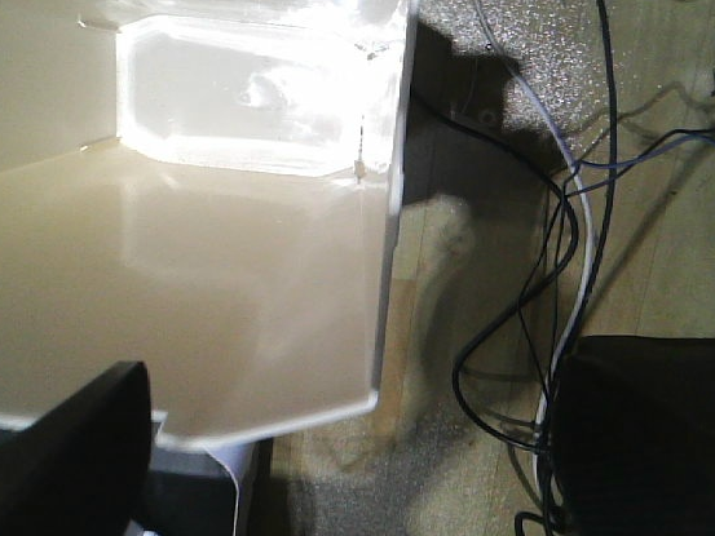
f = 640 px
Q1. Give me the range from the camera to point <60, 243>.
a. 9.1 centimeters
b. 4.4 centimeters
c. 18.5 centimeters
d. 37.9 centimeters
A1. d.

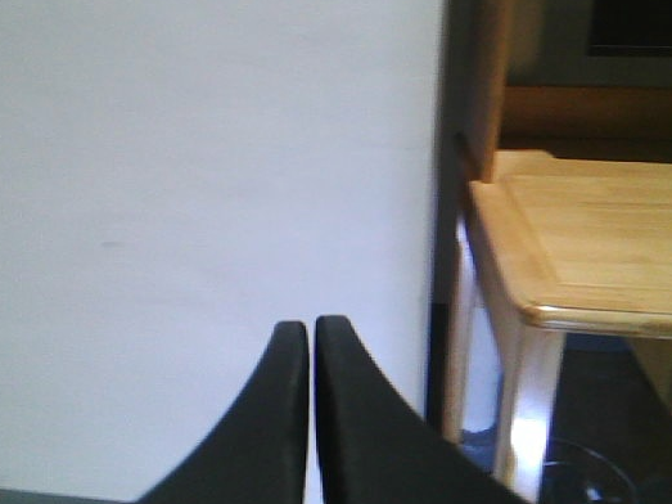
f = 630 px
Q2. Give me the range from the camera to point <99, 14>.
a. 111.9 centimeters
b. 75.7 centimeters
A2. b.

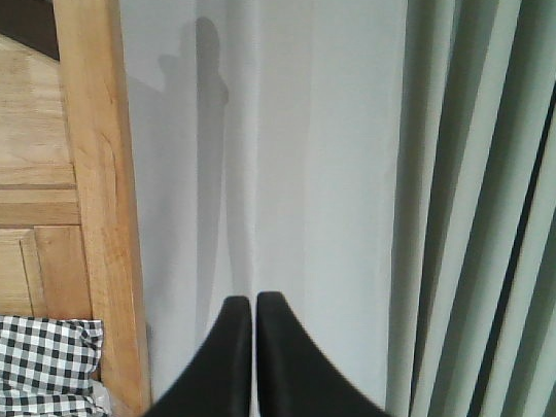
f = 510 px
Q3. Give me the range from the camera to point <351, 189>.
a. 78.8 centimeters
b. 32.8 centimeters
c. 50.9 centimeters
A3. a.

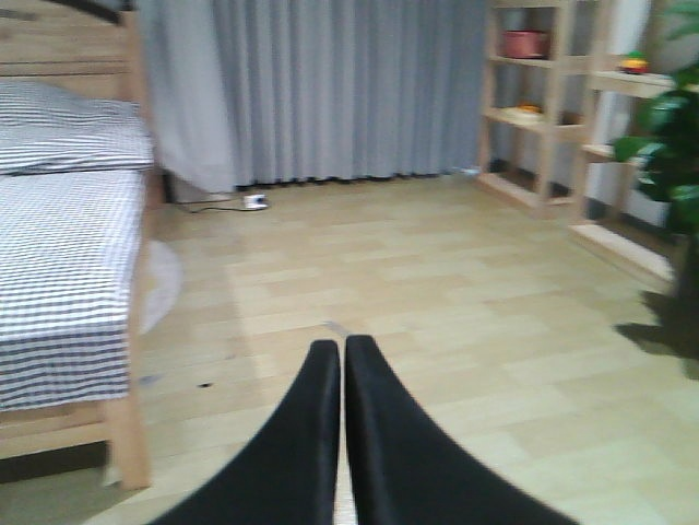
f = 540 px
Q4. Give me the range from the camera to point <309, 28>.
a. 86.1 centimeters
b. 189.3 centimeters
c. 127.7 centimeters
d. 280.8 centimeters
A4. d.

